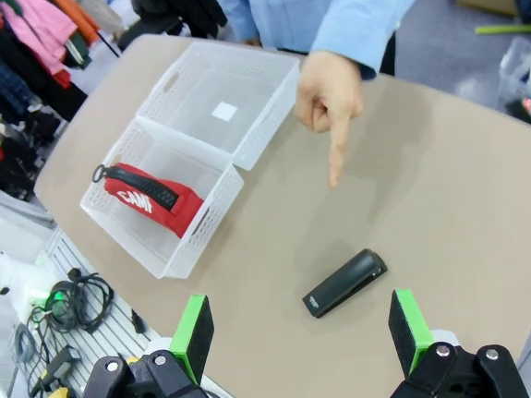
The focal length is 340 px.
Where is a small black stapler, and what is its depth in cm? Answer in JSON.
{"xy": [366, 267], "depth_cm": 40.4}
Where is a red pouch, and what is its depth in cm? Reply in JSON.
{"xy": [171, 203], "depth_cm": 49.2}
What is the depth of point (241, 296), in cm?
49.6
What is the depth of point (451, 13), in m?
1.771
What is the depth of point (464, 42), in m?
1.655
